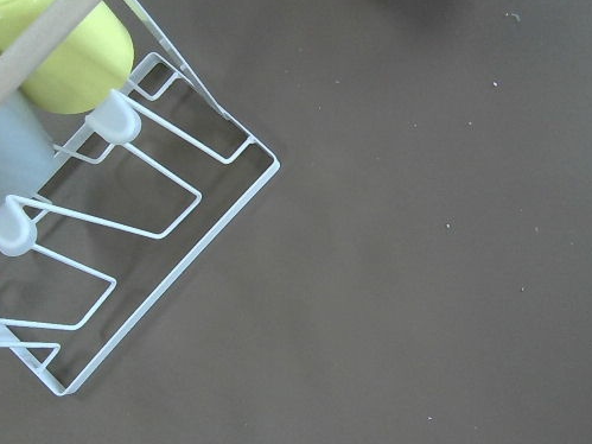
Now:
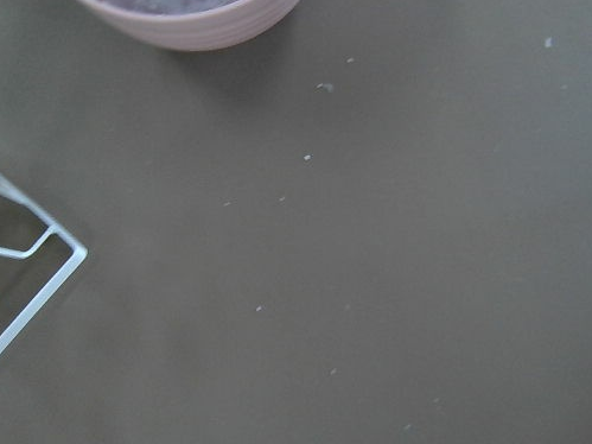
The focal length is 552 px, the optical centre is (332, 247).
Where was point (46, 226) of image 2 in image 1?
[246, 135]
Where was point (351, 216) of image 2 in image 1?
[537, 142]
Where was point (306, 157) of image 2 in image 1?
[495, 83]
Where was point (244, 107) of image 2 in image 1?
[434, 32]
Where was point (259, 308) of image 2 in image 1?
[444, 224]
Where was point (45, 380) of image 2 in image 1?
[243, 278]
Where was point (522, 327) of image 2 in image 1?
out of view
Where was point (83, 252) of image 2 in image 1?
[277, 163]
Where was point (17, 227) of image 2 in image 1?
[216, 136]
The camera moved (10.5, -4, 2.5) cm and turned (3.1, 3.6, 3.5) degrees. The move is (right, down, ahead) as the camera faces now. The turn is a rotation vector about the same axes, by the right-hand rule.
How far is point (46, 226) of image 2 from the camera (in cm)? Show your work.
Same point in image 1: (246, 135)
Lens distortion: small
With the camera's turn undone = (246, 135) rotated by (-3.1, -3.6, -3.5) degrees = (205, 171)
Parallax in x = 205 - 46 = 159 px
Pixels from centre = 205 - 332 = -127 px
Depth = (focal length × move right - pixels from centre × move ahead) / parallax = (552 × 10.5 - (-127) × 2.5) / 159 = (5796 - (-317.5)) / 159 = 6113.5 / 159 = 38.4 cm
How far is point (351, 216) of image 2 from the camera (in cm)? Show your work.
Same point in image 1: (537, 142)
Lens distortion: small
With the camera's turn undone = (537, 142) rotated by (-3.1, -3.6, -3.5) degrees = (491, 164)
Parallax in x = 491 - 351 = 140 px
Pixels from centre = 491 - 332 = 159 px
Depth = (focal length × move right - pixels from centre × move ahead) / parallax = (552 × 10.5 - 159 × 2.5) / 140 = (5796 - 397.5) / 140 = 5398.5 / 140 = 38.6 cm
